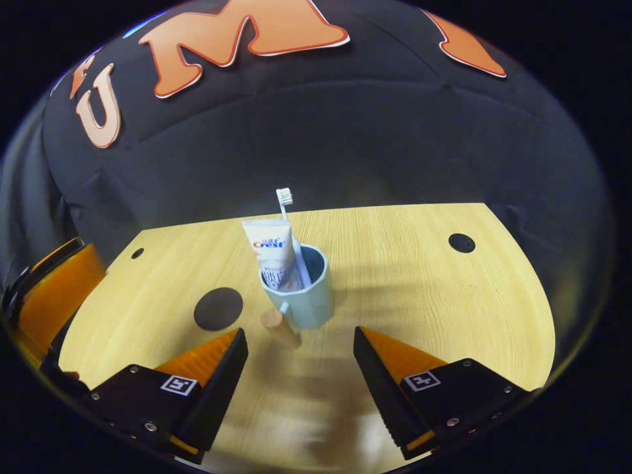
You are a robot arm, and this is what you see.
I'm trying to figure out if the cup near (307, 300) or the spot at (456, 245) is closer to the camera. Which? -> The cup near (307, 300).
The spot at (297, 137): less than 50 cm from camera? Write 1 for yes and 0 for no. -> 1
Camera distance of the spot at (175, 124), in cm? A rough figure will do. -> 28 cm.
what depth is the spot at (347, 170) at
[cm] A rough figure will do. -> 37 cm.
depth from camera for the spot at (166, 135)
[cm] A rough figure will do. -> 29 cm.
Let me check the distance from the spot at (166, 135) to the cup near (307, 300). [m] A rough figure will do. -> 0.42 m.
